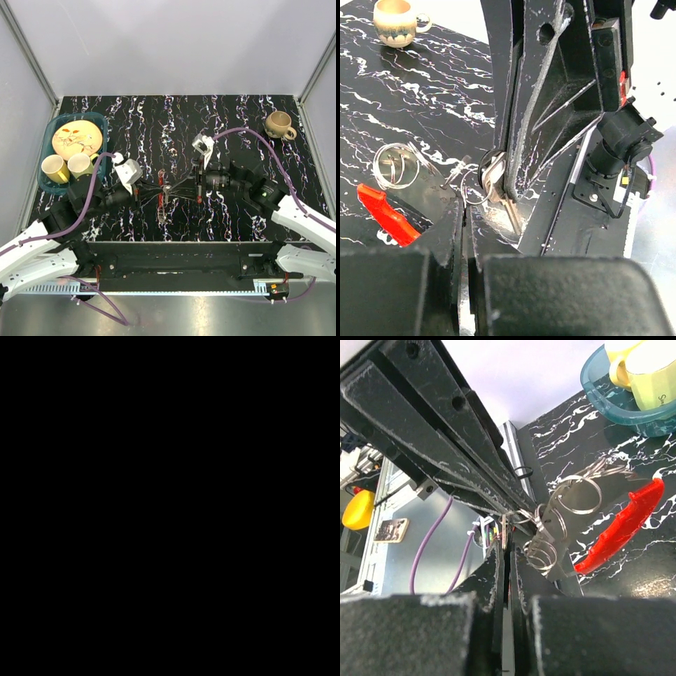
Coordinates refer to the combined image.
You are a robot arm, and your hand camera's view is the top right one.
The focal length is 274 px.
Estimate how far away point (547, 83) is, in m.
0.144
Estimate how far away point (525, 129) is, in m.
0.135
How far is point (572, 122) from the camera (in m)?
0.164
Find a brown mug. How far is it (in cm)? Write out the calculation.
Position in the image: (395, 21)
Opposite edges: (375, 27), (417, 16)
Apparent size = √((417 − 375)² + (27 − 16)²) = 43 px
Actual size ≈ 10.2 cm
Distance from the camera = focal length × actual size / apparent size = 274 × 10.2 / 43 = 65.0 cm
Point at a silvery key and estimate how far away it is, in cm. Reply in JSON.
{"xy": [495, 170], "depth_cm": 13.7}
